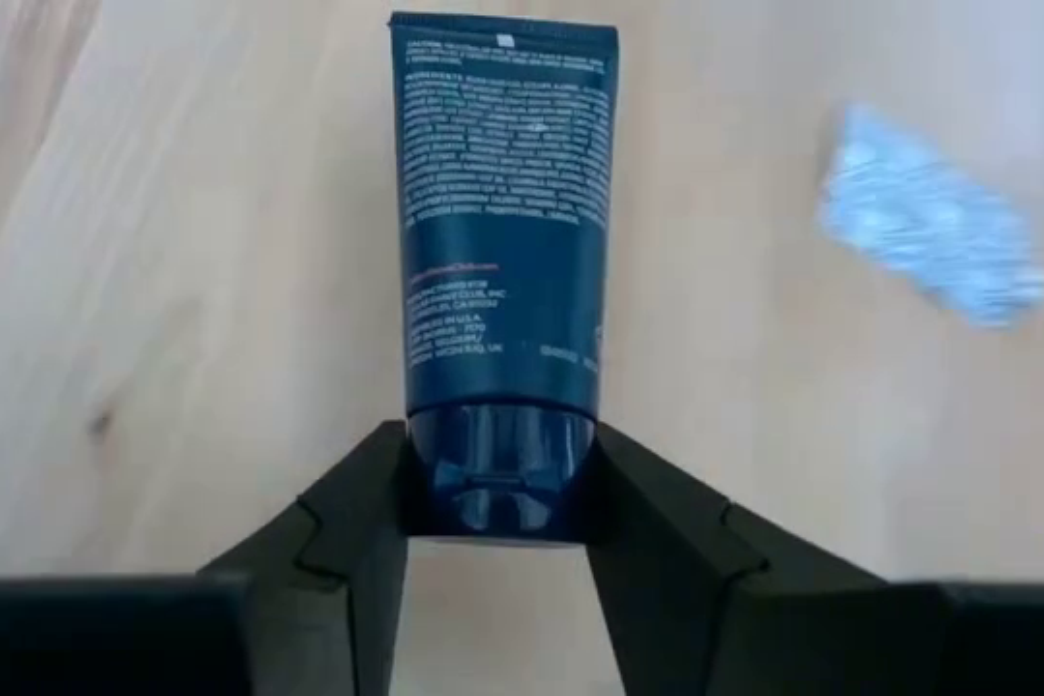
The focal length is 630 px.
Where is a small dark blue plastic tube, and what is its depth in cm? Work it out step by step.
Pixel: (505, 80)
Opposite edges: (404, 272), (604, 282)
Span in the image = sqrt((604 - 404)^2 + (282 - 272)^2) = 200 px
Actual span: about 3.0 cm
Depth = focal length * actual span / span in the image = 630 * 3.0 / 200 = 9.4 cm
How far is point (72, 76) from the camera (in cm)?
13.3
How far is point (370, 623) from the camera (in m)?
0.071
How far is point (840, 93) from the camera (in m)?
0.214
